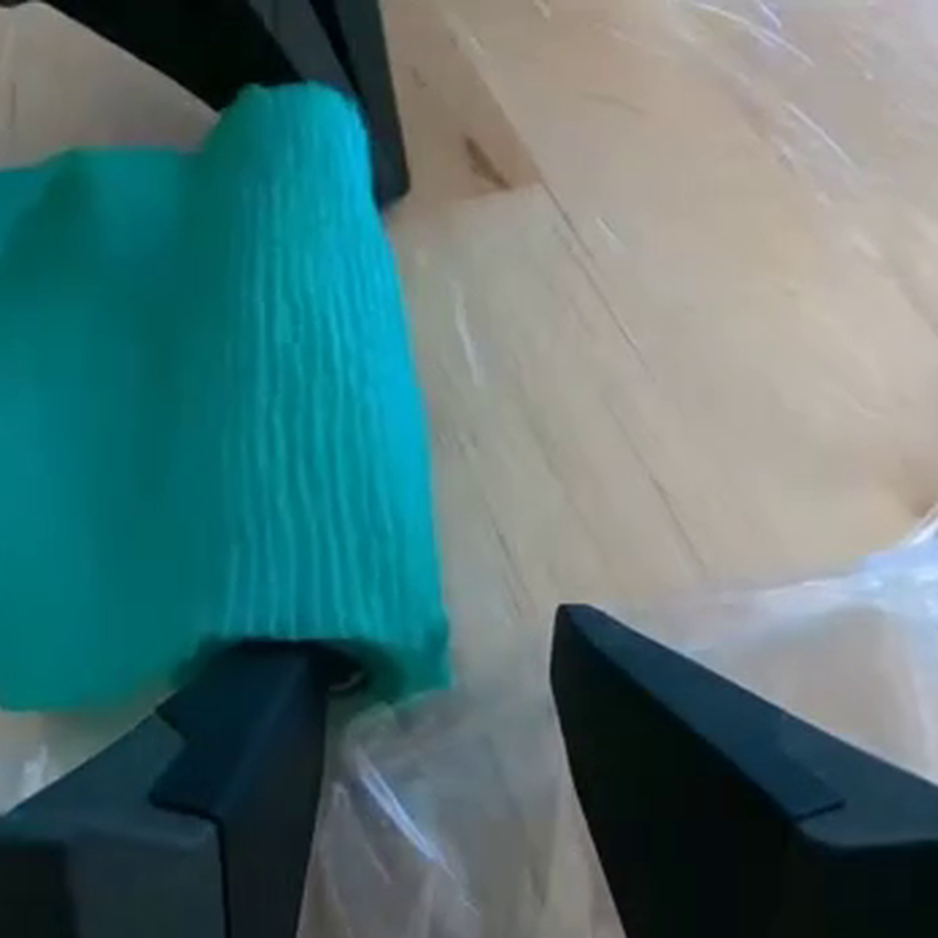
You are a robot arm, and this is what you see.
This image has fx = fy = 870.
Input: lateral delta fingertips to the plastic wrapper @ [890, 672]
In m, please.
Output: 0.06 m right, roughly.
